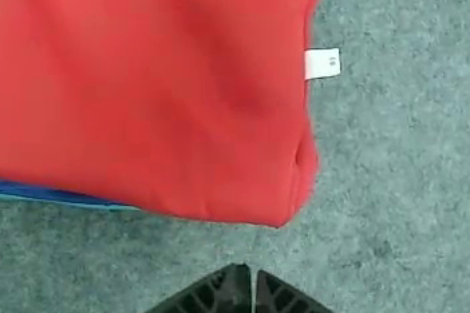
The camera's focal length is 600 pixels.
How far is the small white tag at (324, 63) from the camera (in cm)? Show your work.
Actual span ~ 1.6 cm
Edge pixels: (304, 65), (340, 63)
Span in pixels = sqrt((340 - 304)**2 + (65 - 63)**2) = 36 px
Distance = focal length * actual span / span in pixels = 600 * 1.6 / 36 = 26.7 cm
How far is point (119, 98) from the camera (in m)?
0.25
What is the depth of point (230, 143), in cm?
26.0
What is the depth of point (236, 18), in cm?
26.5
